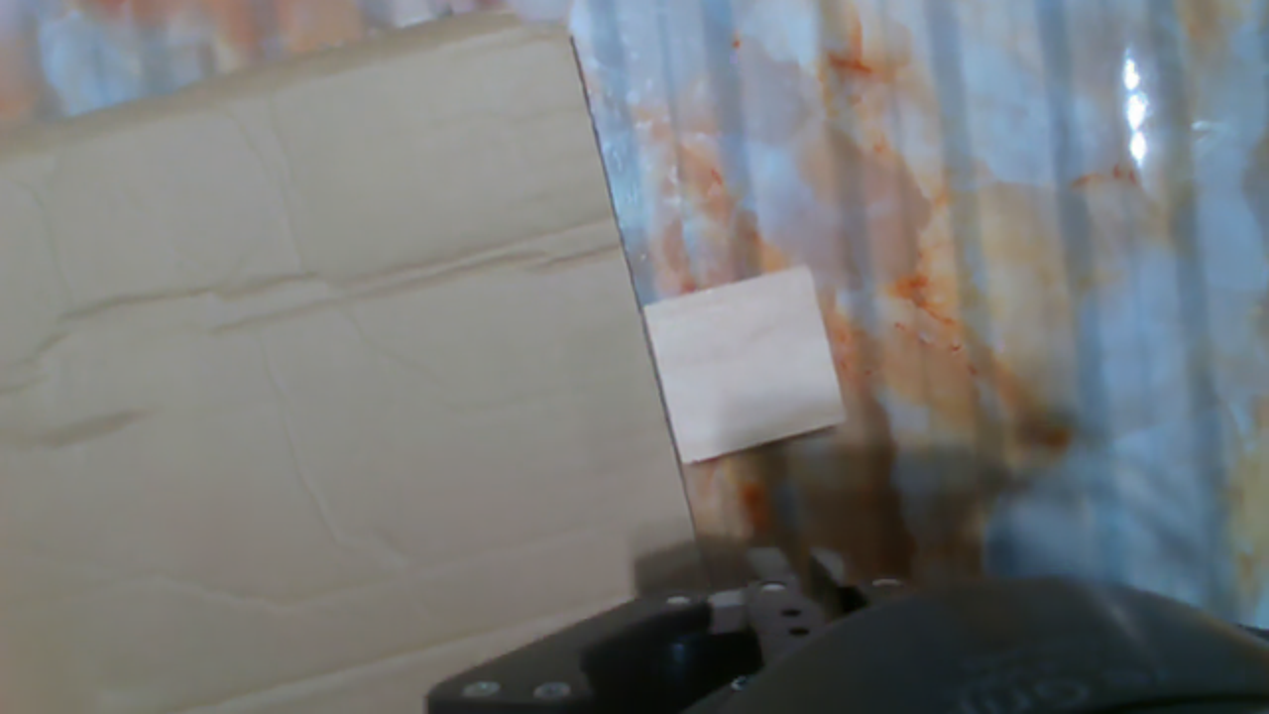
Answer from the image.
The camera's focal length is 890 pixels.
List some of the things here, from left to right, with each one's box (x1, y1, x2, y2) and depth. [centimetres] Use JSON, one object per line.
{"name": "brown cardboard box", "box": [0, 16, 690, 714], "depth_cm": 36.2}
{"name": "white square paper", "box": [644, 268, 845, 462], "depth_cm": 31.4}

